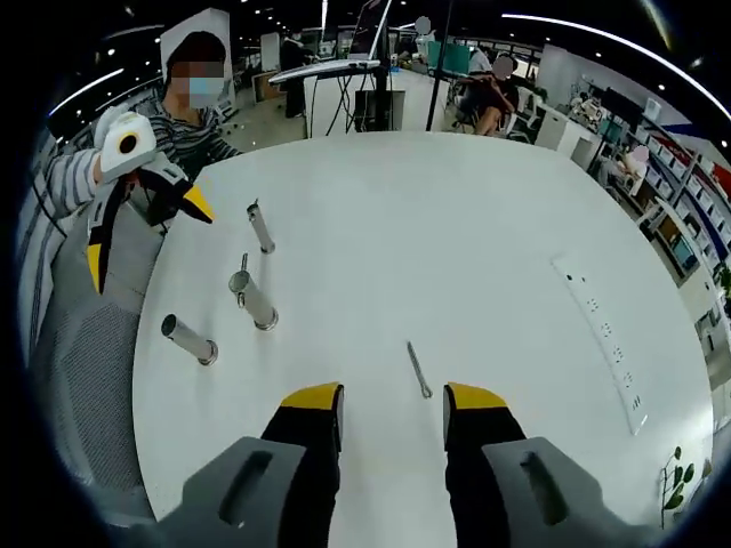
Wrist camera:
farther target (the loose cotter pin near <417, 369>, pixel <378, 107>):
pixel <378, 107>
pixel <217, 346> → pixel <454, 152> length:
21 in
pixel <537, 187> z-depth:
16 in
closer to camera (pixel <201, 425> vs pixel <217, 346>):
pixel <201, 425>
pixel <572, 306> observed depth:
9 in
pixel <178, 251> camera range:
10 in
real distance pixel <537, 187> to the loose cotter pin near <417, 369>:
18 in
